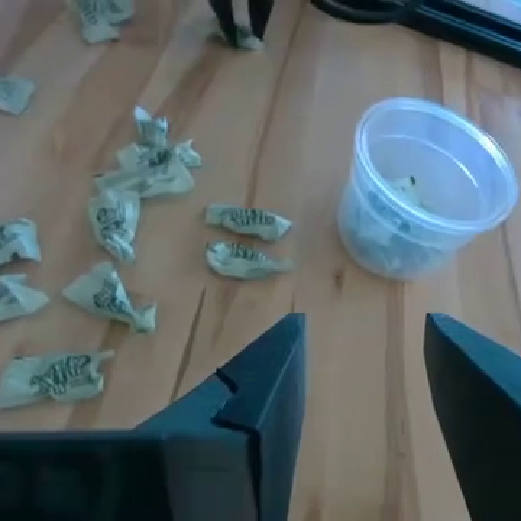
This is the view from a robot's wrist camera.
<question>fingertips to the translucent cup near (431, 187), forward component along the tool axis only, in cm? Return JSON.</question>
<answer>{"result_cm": 24.4}</answer>
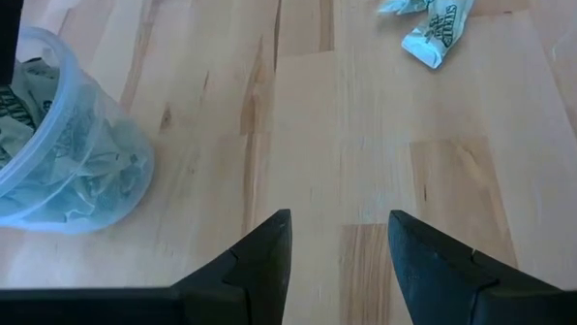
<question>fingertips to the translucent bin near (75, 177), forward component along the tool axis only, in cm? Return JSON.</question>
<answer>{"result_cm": 4.9}</answer>
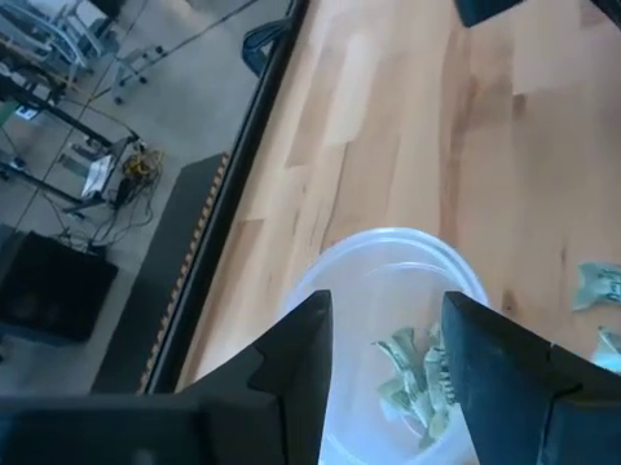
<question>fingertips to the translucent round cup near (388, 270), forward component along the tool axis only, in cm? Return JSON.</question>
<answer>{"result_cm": 9.0}</answer>
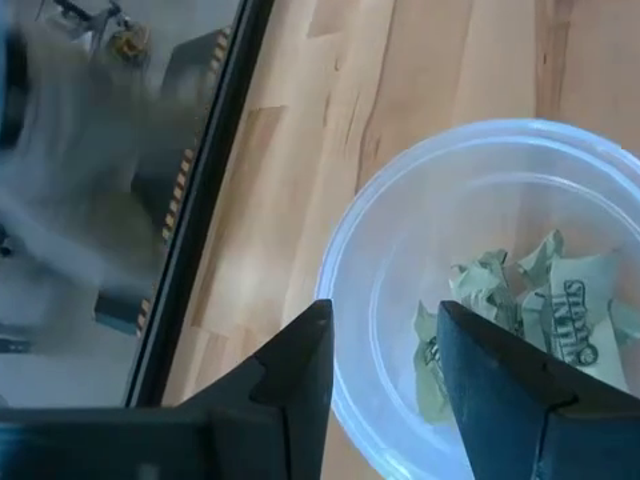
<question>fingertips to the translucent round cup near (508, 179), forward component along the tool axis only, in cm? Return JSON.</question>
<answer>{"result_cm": 4.4}</answer>
